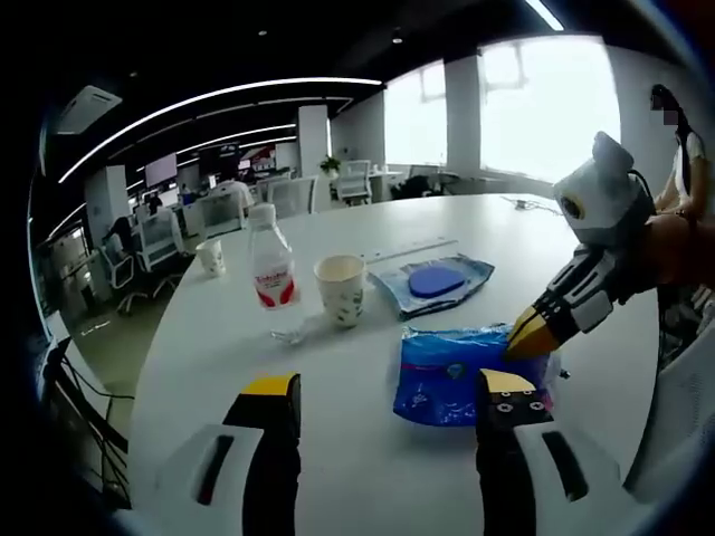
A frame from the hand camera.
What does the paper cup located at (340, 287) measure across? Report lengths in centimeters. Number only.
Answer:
5.6
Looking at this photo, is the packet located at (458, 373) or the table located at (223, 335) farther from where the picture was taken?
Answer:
table
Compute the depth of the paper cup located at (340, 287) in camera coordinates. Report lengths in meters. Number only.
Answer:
0.278
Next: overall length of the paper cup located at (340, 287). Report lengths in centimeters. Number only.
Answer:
9.9
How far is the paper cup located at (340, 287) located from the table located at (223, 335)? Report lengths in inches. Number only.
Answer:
8.2
